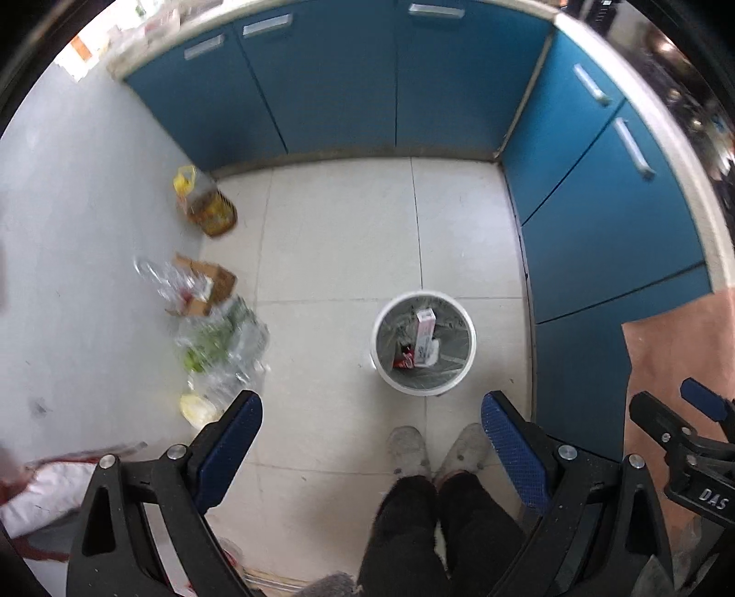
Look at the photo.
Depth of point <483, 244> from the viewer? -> About 93.3 cm.
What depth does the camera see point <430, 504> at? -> About 58.7 cm.
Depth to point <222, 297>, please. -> About 90.2 cm.
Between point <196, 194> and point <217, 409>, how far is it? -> About 74.8 cm.
